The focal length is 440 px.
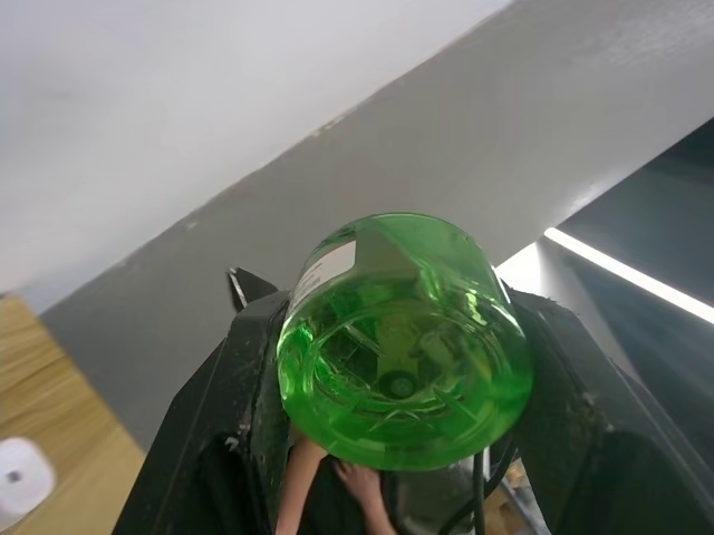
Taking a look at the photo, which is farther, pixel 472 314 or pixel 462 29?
pixel 462 29

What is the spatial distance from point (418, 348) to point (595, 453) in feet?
0.094

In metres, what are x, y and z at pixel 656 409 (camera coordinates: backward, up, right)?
(-0.063, -0.022, 0.043)

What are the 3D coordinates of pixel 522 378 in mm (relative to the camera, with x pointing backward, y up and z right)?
(-72, -19, 27)

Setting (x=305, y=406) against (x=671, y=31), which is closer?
(x=305, y=406)

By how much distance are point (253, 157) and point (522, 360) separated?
0.635 m

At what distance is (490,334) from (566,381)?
1.3 cm

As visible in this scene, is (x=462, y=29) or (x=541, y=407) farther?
(x=462, y=29)

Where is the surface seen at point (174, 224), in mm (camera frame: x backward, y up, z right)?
(-695, 56, -285)

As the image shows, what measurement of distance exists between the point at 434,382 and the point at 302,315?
0.99 inches

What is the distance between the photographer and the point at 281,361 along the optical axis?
74mm

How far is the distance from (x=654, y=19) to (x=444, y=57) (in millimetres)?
362

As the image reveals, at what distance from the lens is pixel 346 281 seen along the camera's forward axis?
0.234ft

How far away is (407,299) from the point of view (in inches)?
2.69

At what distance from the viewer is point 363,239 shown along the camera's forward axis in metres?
0.085

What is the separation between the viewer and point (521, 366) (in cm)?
7.2

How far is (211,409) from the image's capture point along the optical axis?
63 mm

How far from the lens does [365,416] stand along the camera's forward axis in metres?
0.079

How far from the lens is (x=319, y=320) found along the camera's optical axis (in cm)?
7.2

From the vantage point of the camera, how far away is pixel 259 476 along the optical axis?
2.58 inches
